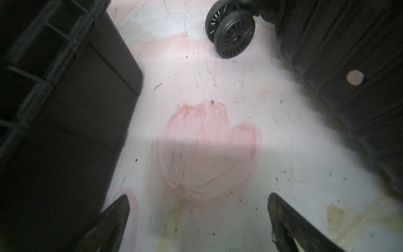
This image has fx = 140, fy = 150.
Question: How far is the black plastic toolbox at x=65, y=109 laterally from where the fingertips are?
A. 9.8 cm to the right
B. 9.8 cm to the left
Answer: B

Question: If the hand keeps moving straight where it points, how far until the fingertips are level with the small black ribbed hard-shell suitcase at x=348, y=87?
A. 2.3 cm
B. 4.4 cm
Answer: B

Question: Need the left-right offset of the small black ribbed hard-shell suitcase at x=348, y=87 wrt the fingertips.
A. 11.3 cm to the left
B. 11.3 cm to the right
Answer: B

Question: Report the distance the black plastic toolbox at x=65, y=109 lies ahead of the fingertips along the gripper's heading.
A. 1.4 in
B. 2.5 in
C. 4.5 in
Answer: A

